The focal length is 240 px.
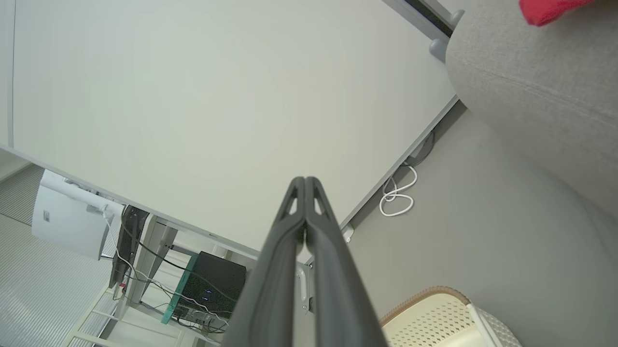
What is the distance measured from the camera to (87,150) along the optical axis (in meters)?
0.748

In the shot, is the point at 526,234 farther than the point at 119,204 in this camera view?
No

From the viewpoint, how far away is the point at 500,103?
27.7 centimetres

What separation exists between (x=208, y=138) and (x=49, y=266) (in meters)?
2.861

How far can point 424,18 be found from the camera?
583 millimetres

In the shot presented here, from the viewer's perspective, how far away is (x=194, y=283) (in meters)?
1.859

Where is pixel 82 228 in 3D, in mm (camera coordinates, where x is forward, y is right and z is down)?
(1078, -1060, 264)

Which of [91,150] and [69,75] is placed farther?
[91,150]

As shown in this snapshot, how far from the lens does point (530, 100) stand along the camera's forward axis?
0.739 ft

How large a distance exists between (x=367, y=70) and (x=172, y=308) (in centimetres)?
191.4

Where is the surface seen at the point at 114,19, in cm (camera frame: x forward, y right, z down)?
(56.2, -47.9, -38.3)

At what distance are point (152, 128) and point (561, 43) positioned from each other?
0.871 meters

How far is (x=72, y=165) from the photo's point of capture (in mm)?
775

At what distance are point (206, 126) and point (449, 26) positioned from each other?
0.727m

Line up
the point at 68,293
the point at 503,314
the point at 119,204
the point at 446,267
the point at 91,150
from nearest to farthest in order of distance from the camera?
the point at 503,314
the point at 446,267
the point at 91,150
the point at 119,204
the point at 68,293

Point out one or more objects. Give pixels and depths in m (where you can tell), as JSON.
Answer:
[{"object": "clothing", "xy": [546, 9]}, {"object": "seat", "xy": [546, 96], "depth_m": 0.205}]

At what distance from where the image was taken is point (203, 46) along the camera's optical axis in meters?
0.602

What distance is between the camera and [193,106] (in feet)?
2.239
